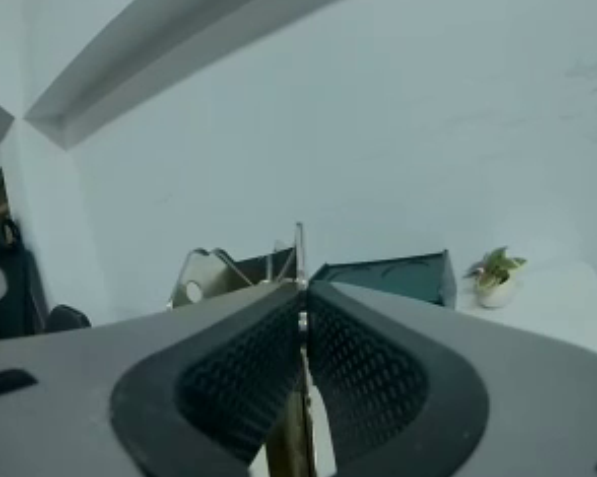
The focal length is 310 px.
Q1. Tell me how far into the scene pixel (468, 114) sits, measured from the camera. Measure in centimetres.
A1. It's about 43.2 centimetres away.

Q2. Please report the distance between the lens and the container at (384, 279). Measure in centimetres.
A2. Somewhere near 52.9 centimetres.

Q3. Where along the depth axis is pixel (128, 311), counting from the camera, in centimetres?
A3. 115.7 centimetres from the camera.

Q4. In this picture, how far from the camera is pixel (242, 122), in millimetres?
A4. About 631 millimetres from the camera.

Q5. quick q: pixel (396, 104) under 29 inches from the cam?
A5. yep

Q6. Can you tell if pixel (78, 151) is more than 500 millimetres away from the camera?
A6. yep

